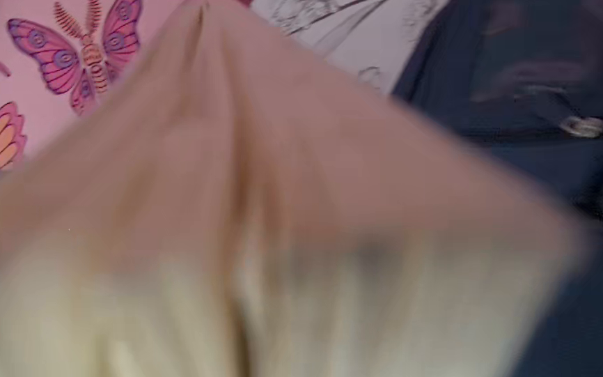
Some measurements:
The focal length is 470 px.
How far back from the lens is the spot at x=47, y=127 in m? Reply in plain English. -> From the lens, the spot at x=47, y=127 is about 0.67 metres away.
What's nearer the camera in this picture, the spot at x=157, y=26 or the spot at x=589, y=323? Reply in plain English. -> Out of the spot at x=157, y=26 and the spot at x=589, y=323, closest to the camera is the spot at x=589, y=323.
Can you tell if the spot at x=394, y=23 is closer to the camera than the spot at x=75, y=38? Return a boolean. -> true
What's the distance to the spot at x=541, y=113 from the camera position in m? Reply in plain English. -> The spot at x=541, y=113 lies at roughly 0.33 metres from the camera.
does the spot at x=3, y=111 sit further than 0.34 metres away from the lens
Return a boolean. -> true
